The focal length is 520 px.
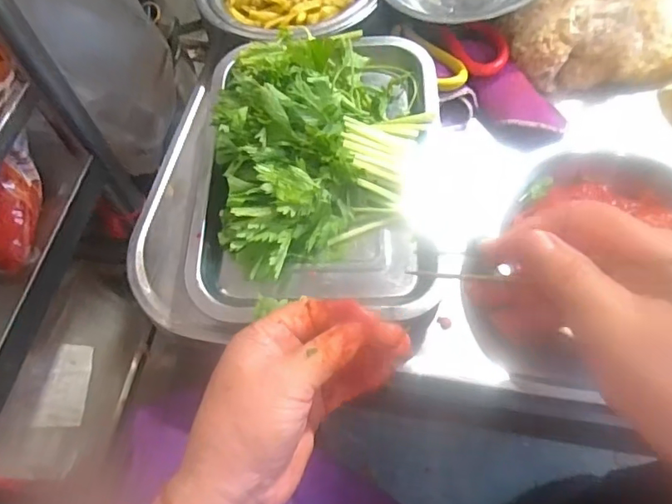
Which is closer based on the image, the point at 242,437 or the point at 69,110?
the point at 242,437

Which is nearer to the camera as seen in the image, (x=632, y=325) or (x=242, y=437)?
(x=632, y=325)

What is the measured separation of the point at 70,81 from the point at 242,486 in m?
0.458

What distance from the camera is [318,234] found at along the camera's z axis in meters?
0.379

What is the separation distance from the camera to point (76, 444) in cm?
66.7

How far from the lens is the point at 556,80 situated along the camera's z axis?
481 millimetres

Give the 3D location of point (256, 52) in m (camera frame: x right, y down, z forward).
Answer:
(-0.066, -0.165, 0.432)

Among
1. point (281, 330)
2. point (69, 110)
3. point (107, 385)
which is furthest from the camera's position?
point (107, 385)

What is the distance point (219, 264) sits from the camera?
38.5cm

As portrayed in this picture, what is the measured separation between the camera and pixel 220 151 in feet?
1.202

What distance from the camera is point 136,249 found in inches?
16.66

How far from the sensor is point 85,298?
2.253 ft

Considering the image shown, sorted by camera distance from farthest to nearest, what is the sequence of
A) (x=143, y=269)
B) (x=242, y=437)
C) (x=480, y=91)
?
(x=480, y=91) → (x=143, y=269) → (x=242, y=437)

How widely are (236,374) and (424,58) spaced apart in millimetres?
305

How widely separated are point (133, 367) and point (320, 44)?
0.548 metres

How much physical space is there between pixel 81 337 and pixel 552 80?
625 mm

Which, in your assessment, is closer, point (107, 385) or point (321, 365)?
point (321, 365)

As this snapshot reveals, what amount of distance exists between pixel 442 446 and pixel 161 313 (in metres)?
0.629

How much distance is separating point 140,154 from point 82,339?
25.0cm

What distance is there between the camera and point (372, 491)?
513 mm

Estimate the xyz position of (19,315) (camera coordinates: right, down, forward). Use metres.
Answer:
(-0.295, 0.059, 0.490)

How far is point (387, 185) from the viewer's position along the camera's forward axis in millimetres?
385

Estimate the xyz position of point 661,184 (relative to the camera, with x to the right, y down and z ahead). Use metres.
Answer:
(0.240, -0.050, 0.380)
